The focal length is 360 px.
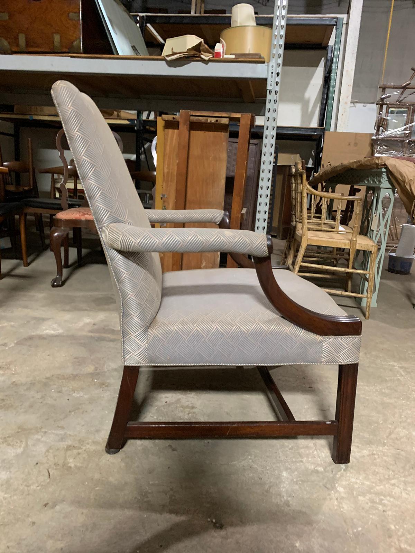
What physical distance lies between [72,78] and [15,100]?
2.66ft

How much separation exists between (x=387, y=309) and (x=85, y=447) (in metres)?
2.04

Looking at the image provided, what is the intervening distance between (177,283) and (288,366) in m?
0.72

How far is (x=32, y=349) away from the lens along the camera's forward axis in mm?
1579

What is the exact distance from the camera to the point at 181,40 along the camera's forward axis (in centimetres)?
187

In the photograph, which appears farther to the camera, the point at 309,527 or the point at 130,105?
the point at 130,105

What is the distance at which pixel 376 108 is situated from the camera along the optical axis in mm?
5477

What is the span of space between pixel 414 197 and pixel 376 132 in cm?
315

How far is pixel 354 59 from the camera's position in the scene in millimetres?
4473

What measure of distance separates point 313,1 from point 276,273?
18.3 feet

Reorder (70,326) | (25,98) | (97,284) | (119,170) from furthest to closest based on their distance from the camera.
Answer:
1. (25,98)
2. (97,284)
3. (70,326)
4. (119,170)

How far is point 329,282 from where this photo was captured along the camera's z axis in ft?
9.68

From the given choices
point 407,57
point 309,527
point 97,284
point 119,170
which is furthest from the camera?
point 407,57

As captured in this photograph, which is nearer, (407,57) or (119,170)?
(119,170)

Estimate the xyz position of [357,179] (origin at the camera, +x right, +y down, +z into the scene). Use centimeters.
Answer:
(106, -69, 258)

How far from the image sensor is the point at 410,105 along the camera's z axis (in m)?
4.66

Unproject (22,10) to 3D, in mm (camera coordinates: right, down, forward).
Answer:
(-1025, -1476, 2021)

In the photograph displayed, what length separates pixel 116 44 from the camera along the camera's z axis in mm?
2213

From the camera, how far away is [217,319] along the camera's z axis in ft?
2.95

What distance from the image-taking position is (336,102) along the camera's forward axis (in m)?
4.69

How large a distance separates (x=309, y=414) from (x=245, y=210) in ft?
4.41

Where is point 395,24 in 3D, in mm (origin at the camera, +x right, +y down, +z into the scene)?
(2811, -3773, 5453)

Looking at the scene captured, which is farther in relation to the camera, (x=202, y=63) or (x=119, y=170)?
(x=202, y=63)
